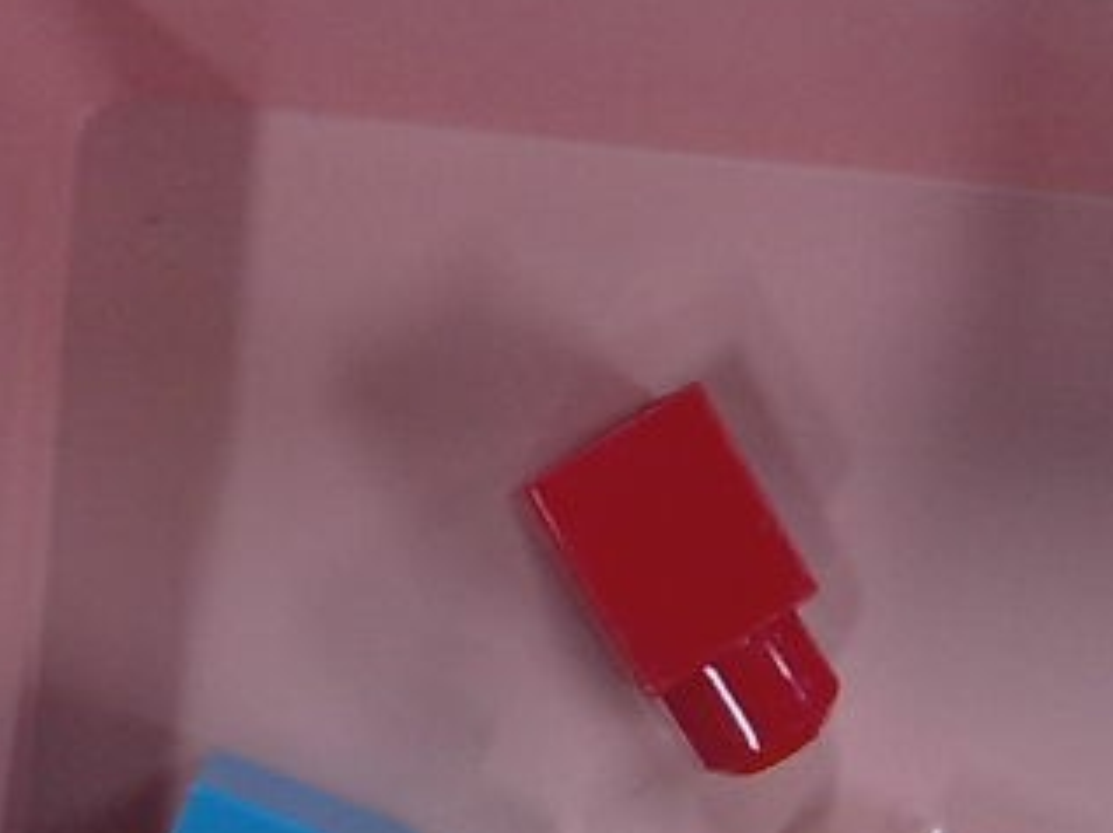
The real width of the red block is roughly 3.5 cm.
End to end, the red block spans about 6.3 cm.
In this image, the depth of the red block is roughly 27.1 cm.
